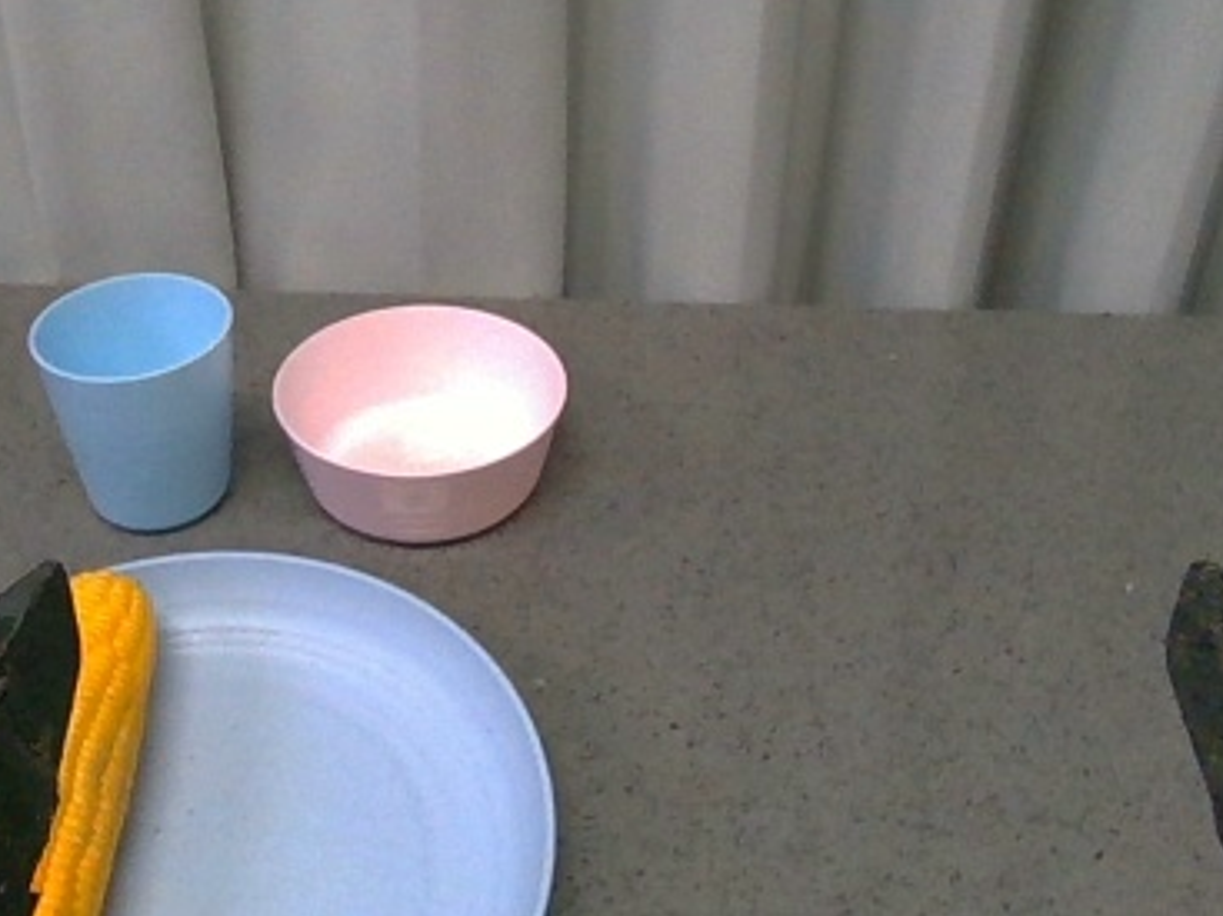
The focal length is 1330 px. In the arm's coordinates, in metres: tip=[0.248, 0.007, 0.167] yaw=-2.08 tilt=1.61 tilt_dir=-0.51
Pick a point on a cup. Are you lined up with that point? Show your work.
Cup: pixel (121, 391)
Where the gripper would land if lowered straight down: below the picture
Error right in the picture ≈ -0.146 m
Error up in the picture ≈ 0.334 m
Picture right, in the arm's axes = (cos(yaw), sin(yaw)) = (cos(-2.08), sin(-2.08)) = (-0.487, -0.873)
Picture up, in the arm's axes = (-sin(yaw), cos(yaw)) = (0.873, -0.487)
Move = error right * picture right + error up * picture up = -0.146 * (-0.487, -0.873) + 0.334 * (0.873, -0.487) = (0.363, -0.035) m
Target = tip + move = (0.248, 0.007) + (0.363, -0.035) = (0.611, -0.028) m
Length of the move = sqrt(0.363^2 + (-0.035)^2) = 0.365 m
Lined up (within 0.02 m)? 0.365 >= 0.02, so no
